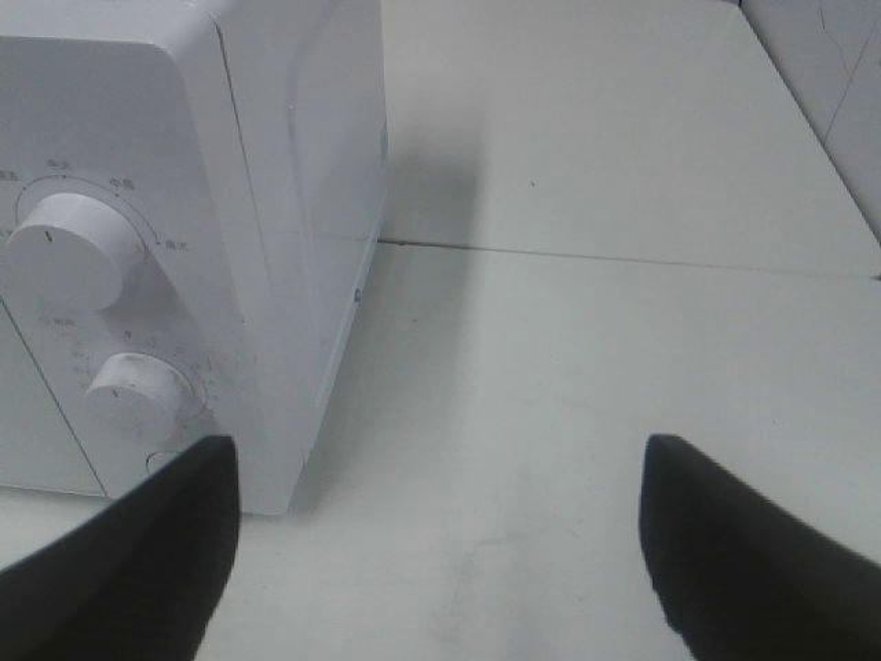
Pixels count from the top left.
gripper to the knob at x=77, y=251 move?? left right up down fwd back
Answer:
left: 112 mm; up: 10 mm; forward: 111 mm
